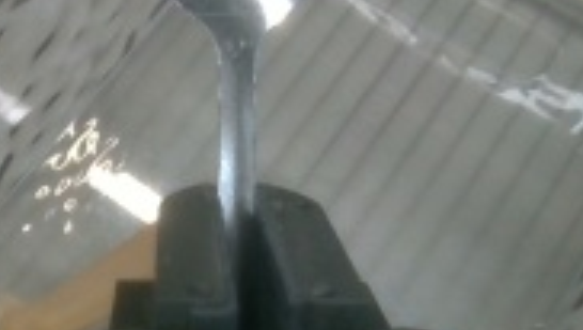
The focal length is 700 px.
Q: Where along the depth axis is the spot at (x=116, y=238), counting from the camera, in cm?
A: About 20.1 centimetres.
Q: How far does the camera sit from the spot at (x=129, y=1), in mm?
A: About 202 millimetres.
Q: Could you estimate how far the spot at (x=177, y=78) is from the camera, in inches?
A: About 8.7 inches.
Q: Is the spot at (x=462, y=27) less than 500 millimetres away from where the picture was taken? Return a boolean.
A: True
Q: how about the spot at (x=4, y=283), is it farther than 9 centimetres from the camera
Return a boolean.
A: True
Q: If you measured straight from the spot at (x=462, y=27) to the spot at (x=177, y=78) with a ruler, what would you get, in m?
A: About 0.095 metres.
